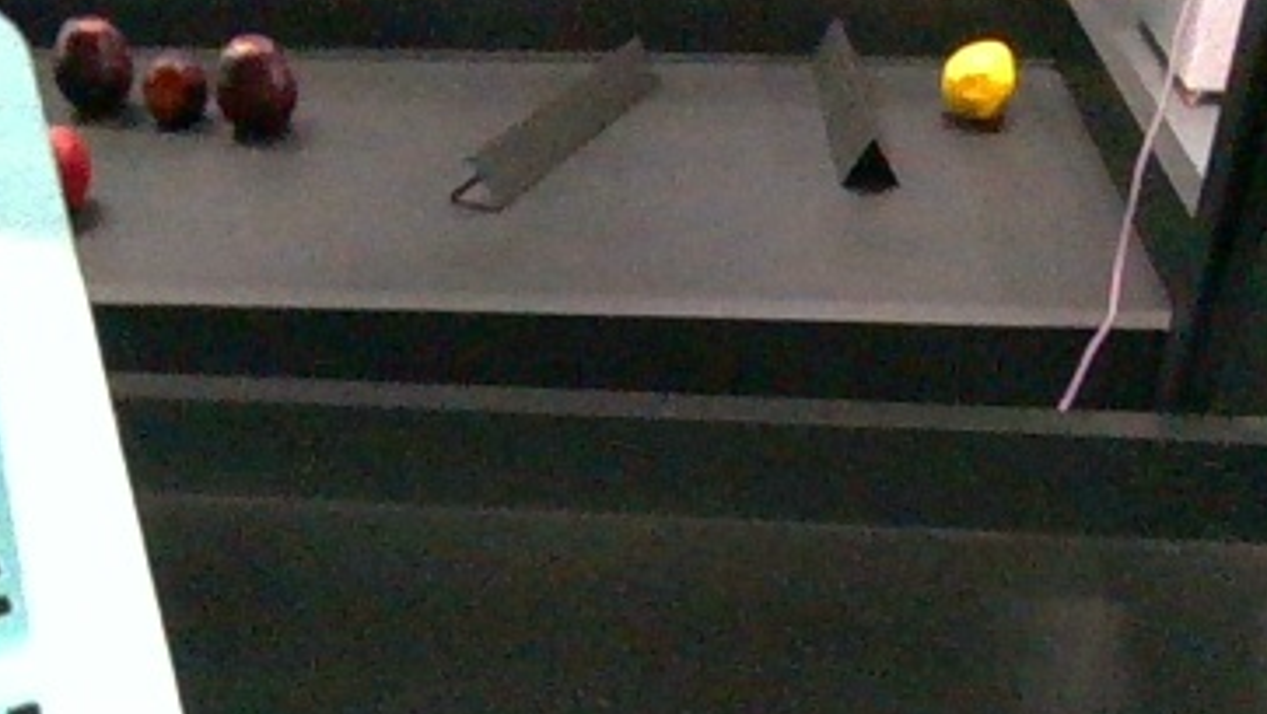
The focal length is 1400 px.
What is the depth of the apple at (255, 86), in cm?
123.5
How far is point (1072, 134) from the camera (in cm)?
127.7
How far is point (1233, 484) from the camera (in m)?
0.777
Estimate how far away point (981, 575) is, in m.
0.774
